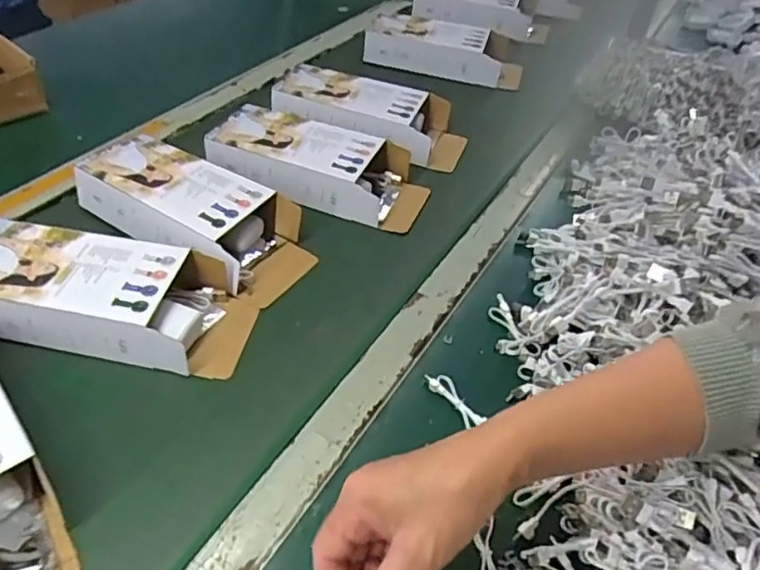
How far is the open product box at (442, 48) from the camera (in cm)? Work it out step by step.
Edge pixels: (364, 38), (522, 67)
Actual span ~ 26.3 cm
Apparent span = sqrt((522 - 364)**2 + (67 - 38)**2) = 161 px
Focal length ~ 590 px
Distance = focal length * actual span / apparent span = 590 * 26.3 / 161 = 96.4 cm
